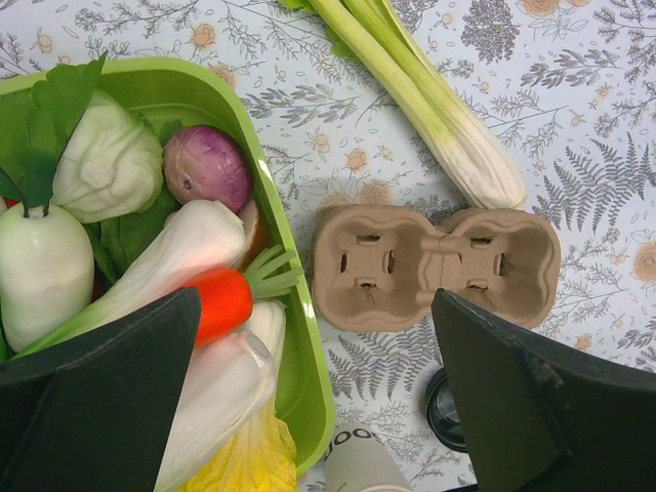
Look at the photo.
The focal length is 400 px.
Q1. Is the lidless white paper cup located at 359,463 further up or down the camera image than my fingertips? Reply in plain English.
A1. In the camera image, the lidless white paper cup located at 359,463 appears further down.

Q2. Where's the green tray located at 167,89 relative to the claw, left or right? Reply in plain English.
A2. Relative to the gripper, the green tray located at 167,89 is on the left.

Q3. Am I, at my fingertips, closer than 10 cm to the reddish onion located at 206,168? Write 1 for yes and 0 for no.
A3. 0

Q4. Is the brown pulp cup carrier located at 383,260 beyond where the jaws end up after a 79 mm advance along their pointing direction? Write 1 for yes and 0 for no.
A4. 1

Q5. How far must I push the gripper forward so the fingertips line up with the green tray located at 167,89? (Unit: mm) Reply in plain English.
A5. The approach depth from the fingertips to the green tray located at 167,89 is about 211 mm.

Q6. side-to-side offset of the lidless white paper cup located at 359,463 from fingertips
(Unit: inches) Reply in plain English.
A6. The left/right displacement of the lidless white paper cup located at 359,463 relative to the tool tip is 1.4 in to the right.

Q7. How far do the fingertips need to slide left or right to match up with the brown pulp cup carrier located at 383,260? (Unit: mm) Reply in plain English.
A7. The sideways correction needed to align the end effector with the brown pulp cup carrier located at 383,260 is 59 mm to the right.

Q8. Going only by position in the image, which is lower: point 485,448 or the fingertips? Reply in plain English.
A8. In the image, point 485,448 appears lower than the fingertips.

